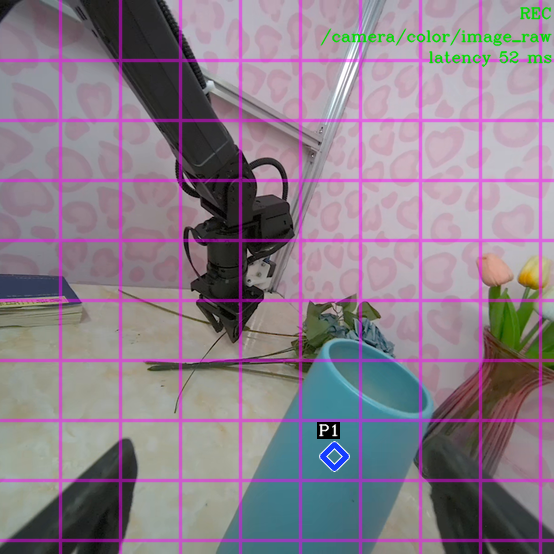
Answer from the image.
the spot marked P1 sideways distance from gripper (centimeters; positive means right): 3.1
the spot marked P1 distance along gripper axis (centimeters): 5.0
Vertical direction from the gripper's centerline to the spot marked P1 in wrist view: down
